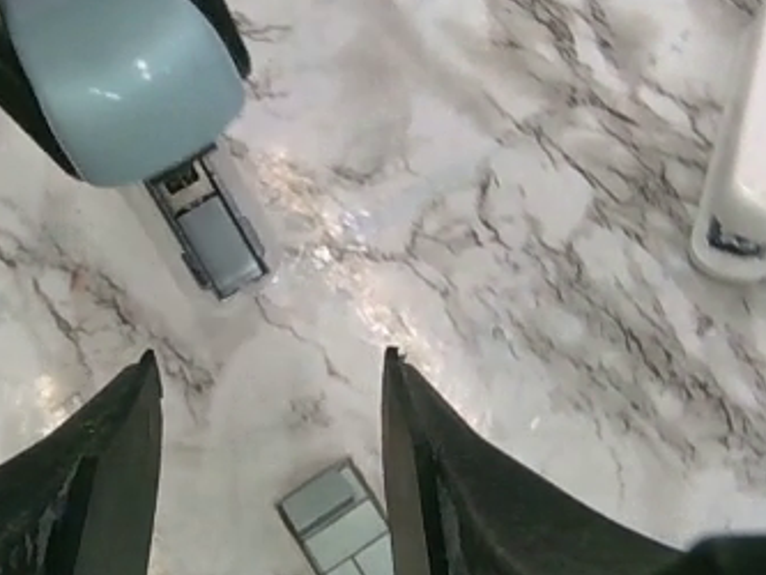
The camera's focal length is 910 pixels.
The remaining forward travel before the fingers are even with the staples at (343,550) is 4 cm.
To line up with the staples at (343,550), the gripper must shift right.
